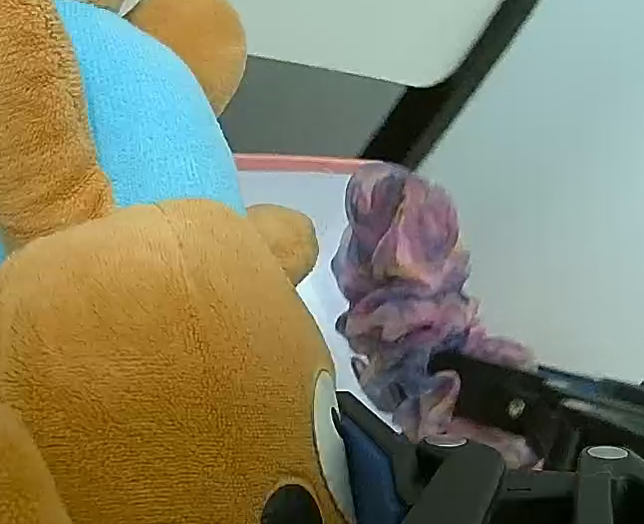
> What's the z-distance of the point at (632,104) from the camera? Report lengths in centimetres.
roughly 49.2 cm
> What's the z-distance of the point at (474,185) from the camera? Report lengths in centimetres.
roughly 59.8 cm
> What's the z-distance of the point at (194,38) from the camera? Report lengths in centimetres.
roughly 17.2 cm
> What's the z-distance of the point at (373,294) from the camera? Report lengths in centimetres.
roughly 19.5 cm
